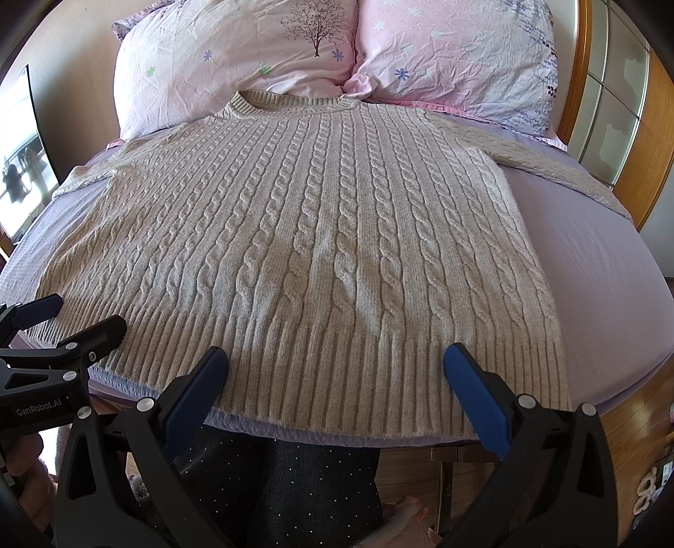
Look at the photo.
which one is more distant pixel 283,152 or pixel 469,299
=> pixel 283,152
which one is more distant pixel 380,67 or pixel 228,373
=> pixel 380,67
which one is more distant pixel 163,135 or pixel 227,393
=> pixel 163,135
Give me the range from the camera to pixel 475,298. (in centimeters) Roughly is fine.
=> 13
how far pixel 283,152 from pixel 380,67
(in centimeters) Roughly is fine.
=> 29
